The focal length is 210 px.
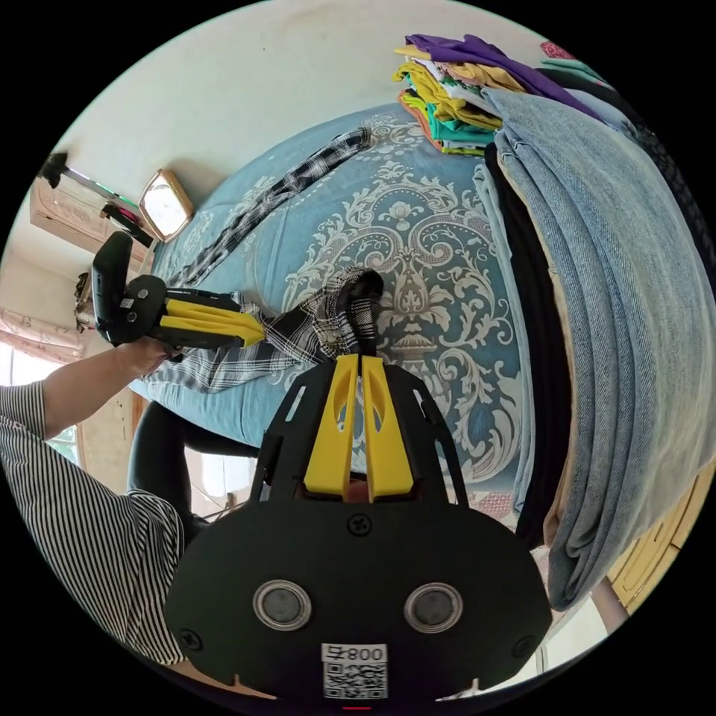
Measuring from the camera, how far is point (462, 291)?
20.8cm

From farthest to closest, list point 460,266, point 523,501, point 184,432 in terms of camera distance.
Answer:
point 184,432 > point 460,266 > point 523,501

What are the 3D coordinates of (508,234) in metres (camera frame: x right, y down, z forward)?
(0.139, -0.122, 0.146)

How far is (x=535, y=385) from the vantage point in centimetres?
12.9

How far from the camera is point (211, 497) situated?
1019mm

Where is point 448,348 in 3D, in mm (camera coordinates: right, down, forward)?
(88, -14, 201)

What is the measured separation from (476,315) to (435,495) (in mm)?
195

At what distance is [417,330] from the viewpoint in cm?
21.7

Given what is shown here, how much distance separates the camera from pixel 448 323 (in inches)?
8.12

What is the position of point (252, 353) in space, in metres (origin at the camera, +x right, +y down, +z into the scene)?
(-0.164, -0.015, 0.286)

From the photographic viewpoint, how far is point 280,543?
3.8 cm

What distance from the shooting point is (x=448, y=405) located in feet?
0.623

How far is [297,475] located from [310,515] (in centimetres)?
1.7

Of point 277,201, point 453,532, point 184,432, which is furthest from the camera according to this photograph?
point 184,432

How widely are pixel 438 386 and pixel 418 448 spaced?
139 millimetres

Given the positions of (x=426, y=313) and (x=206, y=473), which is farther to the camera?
(x=206, y=473)

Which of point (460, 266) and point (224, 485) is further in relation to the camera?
point (224, 485)

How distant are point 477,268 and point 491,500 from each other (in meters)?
0.756

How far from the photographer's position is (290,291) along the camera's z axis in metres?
0.303

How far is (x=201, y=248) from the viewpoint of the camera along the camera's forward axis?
1.660ft

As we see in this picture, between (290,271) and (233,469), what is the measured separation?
1.292 metres

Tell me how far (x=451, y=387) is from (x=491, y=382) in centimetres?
4.1
